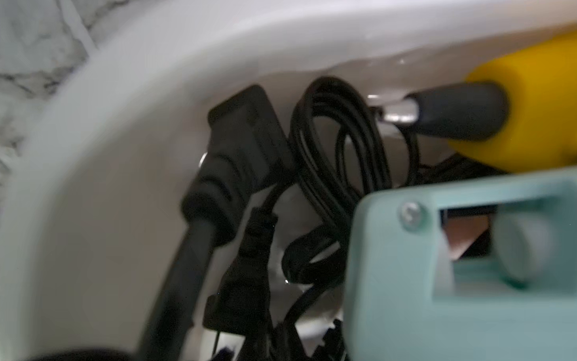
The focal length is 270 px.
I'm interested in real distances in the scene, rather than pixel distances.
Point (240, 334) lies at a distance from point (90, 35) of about 4.0 inches.
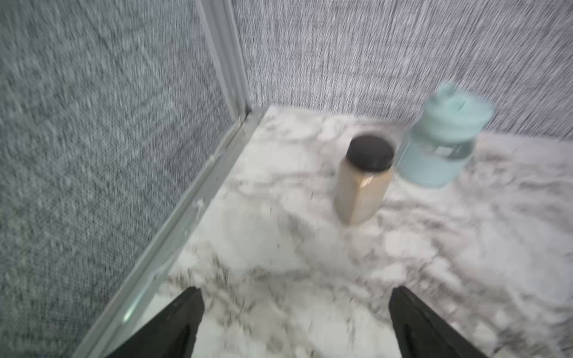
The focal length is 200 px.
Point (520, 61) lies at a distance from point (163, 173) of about 22.5 inches.
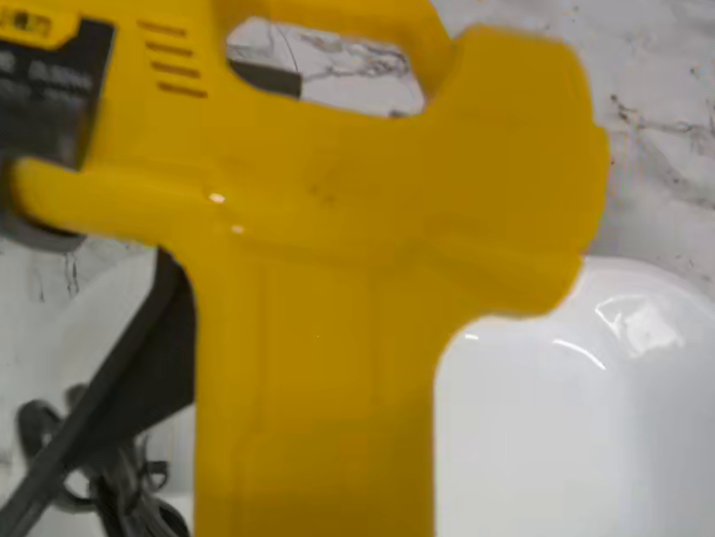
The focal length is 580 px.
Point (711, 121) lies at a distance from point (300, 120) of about 11.9 inches.
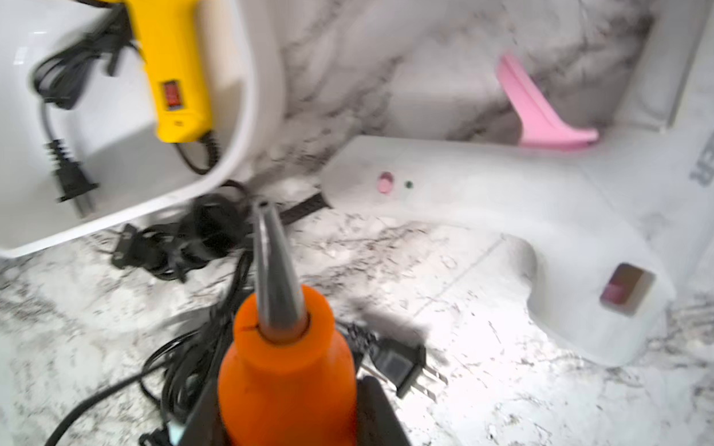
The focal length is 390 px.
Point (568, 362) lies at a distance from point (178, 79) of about 9.4 inches.
